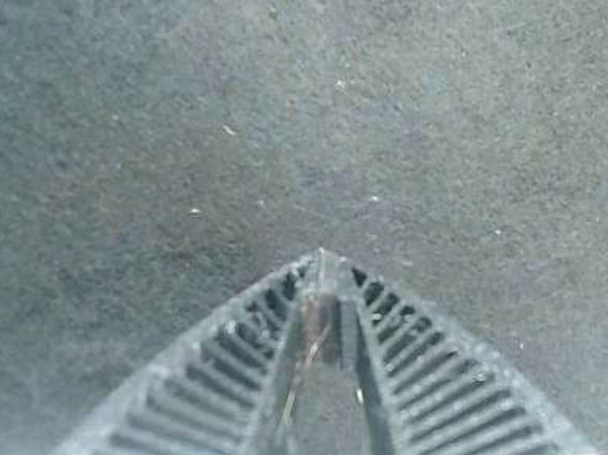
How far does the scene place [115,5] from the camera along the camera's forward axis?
15.0 centimetres

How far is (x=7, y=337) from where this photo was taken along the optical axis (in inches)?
5.57

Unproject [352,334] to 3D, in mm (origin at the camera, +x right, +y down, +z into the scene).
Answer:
(8, 17, 112)

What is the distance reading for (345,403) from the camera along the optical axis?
14.2cm

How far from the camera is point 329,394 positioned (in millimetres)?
142

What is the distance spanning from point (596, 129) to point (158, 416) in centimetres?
11.2

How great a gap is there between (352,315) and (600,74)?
8.8cm

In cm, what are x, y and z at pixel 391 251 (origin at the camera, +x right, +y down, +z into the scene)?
(1.8, 0.5, 14.6)

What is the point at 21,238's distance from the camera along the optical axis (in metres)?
0.143

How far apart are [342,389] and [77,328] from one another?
51 millimetres

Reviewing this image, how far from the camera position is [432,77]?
0.151 meters

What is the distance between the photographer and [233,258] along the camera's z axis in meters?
0.145

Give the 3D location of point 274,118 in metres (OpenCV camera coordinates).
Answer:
(-0.006, -0.023, 0.148)

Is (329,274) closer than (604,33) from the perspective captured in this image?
Yes

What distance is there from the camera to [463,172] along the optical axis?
149mm

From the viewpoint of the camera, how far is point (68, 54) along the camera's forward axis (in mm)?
148

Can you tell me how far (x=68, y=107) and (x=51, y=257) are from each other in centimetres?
3.0

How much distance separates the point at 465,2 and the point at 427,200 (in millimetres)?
47

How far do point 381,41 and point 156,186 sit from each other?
0.185 ft
